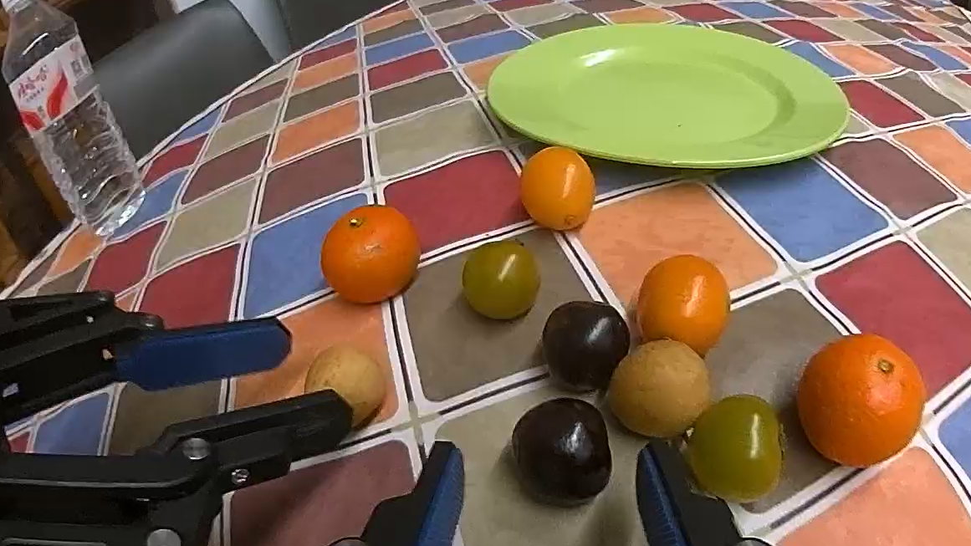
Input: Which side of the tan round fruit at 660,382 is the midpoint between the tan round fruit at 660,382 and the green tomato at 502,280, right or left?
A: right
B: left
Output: B: left
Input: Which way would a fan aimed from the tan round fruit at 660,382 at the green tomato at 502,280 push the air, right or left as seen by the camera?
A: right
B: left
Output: B: left
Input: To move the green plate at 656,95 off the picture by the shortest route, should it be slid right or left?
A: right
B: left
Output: A: right
